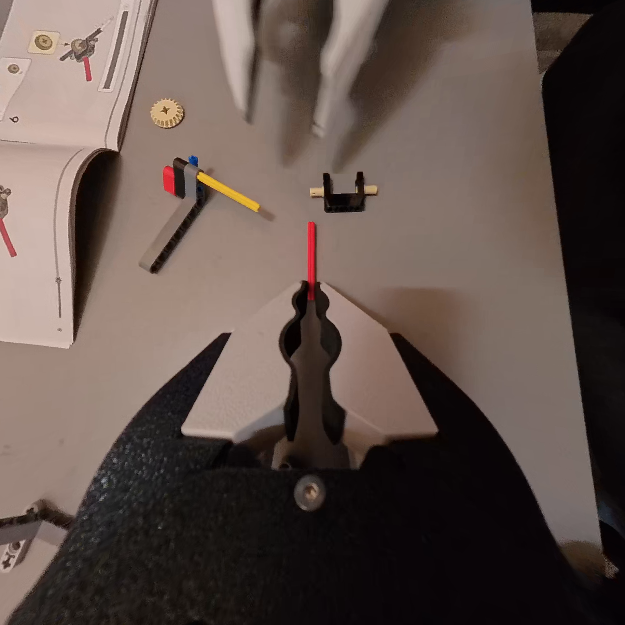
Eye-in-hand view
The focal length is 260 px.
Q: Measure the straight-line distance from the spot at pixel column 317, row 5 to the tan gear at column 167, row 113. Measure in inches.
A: about 5.3 inches
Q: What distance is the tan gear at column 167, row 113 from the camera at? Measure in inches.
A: about 6.8 inches
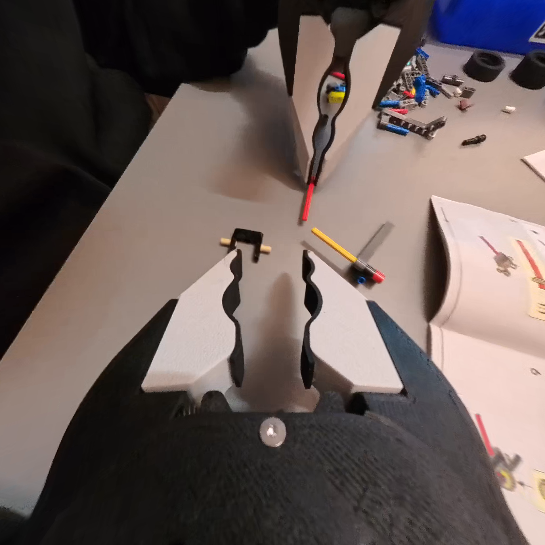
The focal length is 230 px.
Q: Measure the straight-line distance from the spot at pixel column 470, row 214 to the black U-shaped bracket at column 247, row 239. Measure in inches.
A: about 7.9 inches
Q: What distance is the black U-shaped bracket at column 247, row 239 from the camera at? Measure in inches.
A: about 7.2 inches
